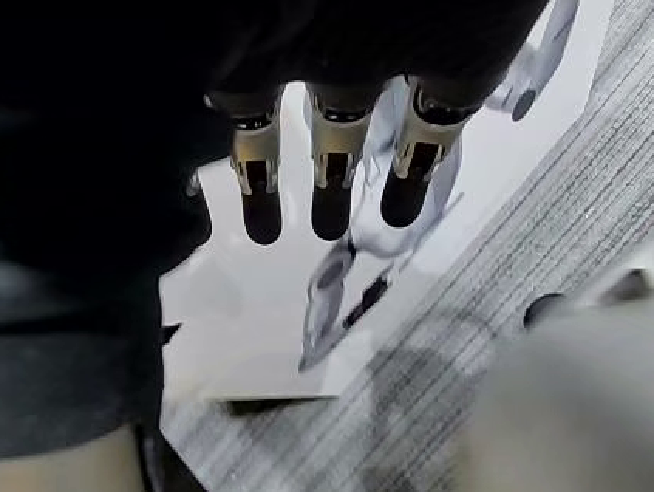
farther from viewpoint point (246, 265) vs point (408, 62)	Point (246, 265).
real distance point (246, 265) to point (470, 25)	193 mm.
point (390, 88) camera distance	255 mm.
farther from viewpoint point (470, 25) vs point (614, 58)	Point (614, 58).
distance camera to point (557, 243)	540 mm.
